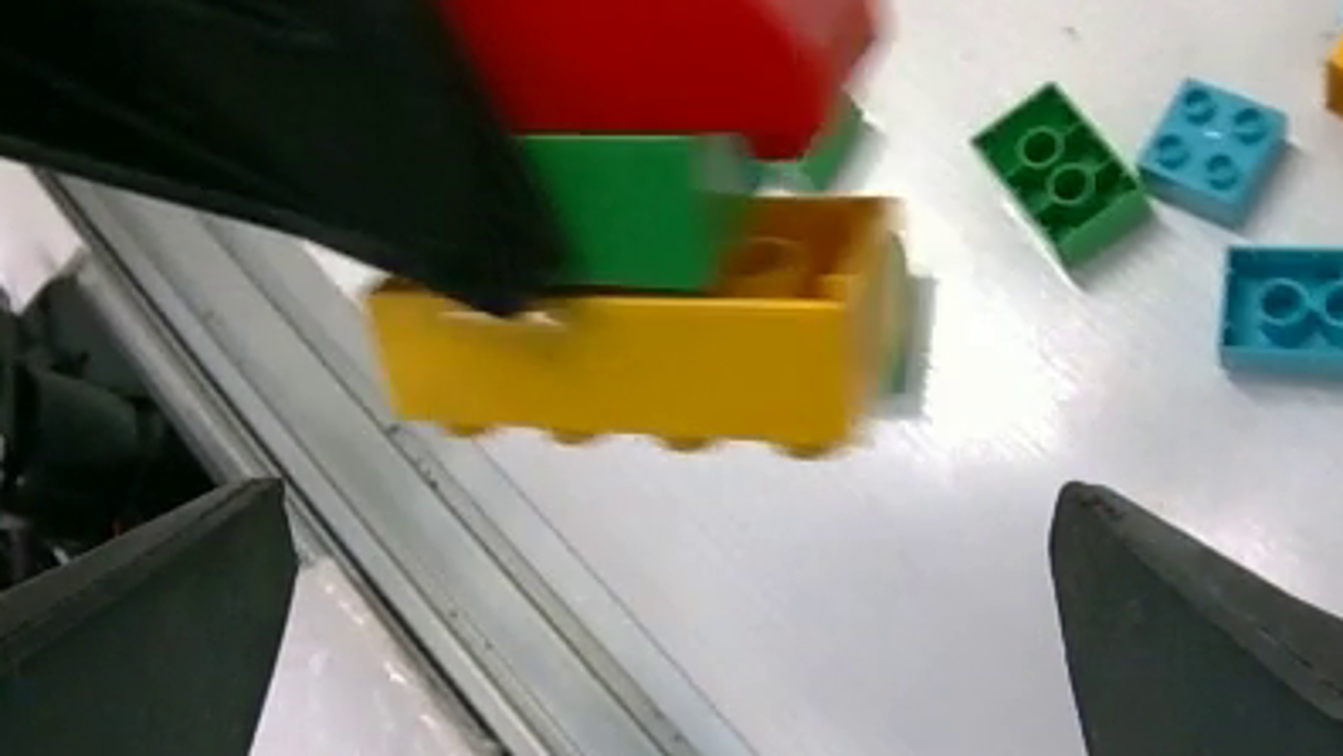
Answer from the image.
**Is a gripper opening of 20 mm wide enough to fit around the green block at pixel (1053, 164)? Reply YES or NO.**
NO.

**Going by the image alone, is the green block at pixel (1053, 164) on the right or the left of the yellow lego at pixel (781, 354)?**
Right.

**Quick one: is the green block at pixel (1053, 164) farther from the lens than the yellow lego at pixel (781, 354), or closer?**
Farther.

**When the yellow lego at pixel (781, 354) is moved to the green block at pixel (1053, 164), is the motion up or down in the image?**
Up.

